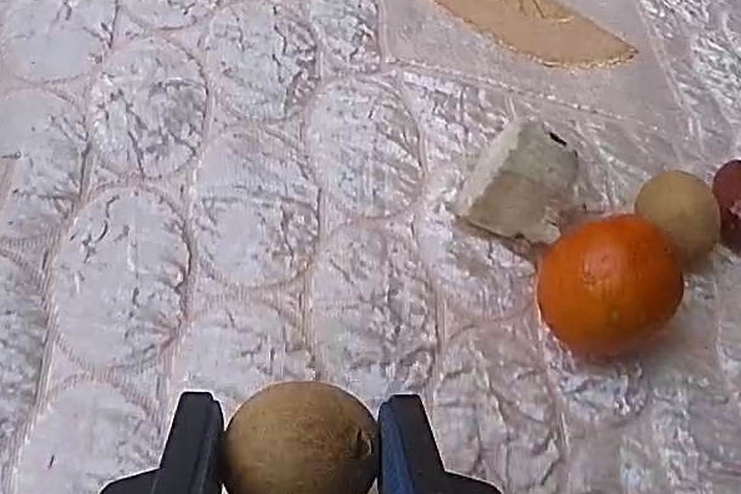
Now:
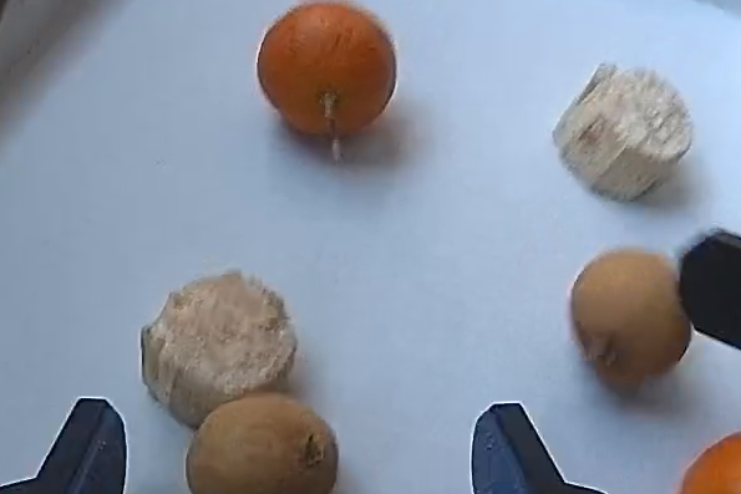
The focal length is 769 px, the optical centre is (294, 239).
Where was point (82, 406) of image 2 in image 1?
out of view
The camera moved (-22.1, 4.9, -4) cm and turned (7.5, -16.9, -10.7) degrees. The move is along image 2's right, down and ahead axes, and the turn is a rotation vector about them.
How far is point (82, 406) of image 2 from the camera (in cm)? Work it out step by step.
Same point in image 1: out of view, so can't triangulate
Depth: about 11.6 cm
